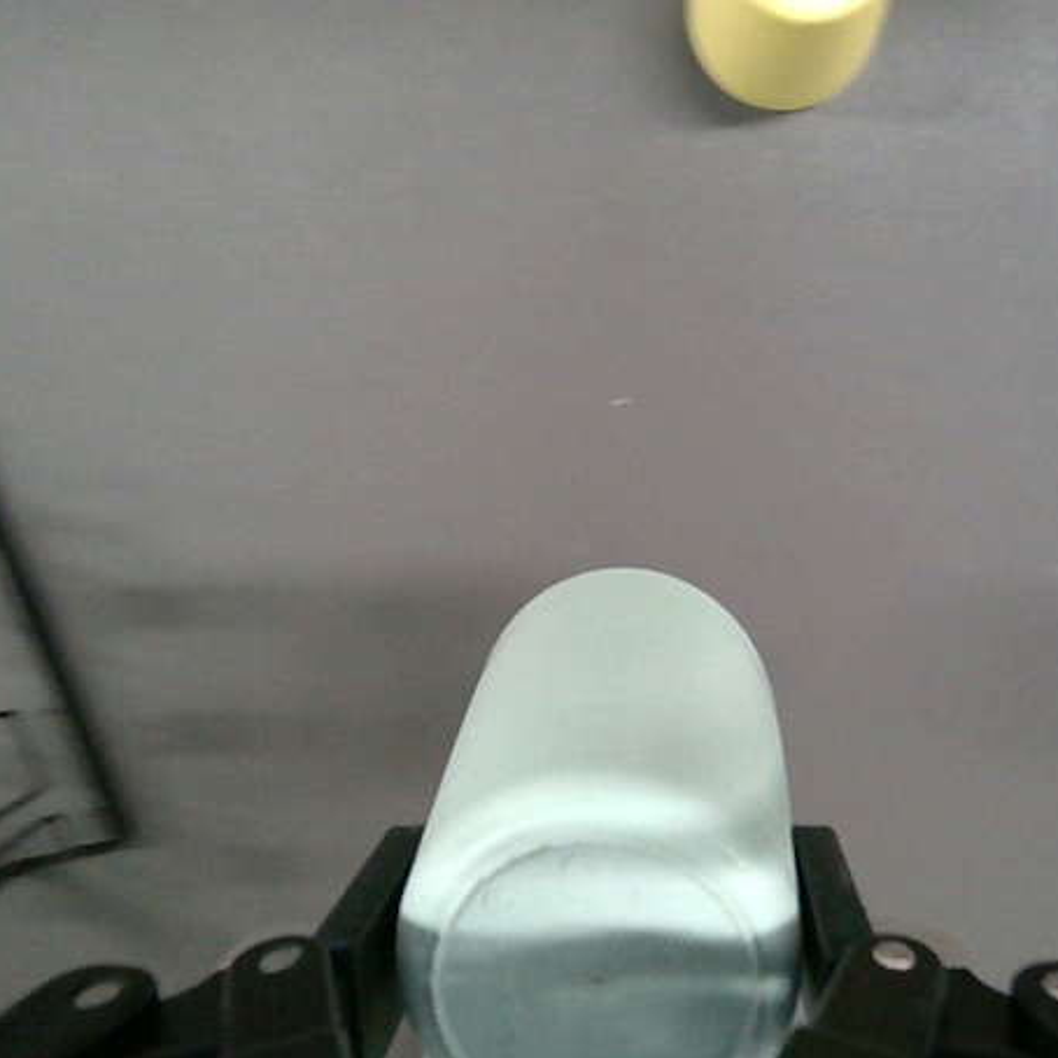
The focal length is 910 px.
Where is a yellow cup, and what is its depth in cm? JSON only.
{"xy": [786, 47], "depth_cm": 31.1}
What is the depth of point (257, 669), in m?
0.438
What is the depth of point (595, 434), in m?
0.404
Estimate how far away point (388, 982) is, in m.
0.138
